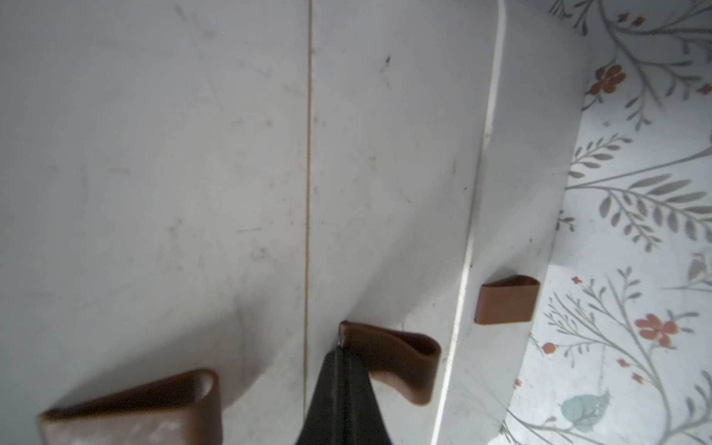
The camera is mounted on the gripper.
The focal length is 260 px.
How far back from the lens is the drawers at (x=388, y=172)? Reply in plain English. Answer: The drawers at (x=388, y=172) appears at a camera distance of 8.9 centimeters.
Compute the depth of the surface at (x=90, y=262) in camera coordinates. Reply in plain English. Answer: From where the picture was taken, the surface at (x=90, y=262) is about 5.5 centimeters away.
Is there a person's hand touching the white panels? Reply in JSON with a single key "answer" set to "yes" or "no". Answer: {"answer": "no"}
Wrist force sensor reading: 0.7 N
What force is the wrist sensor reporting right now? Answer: 0.7 N
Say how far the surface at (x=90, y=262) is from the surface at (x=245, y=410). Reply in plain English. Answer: The straight-line distance between the surface at (x=90, y=262) and the surface at (x=245, y=410) is 6.1 centimeters.
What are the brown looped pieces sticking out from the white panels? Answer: Pull tabs or handles
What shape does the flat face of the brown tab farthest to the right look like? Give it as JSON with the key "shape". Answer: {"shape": "rectangle"}
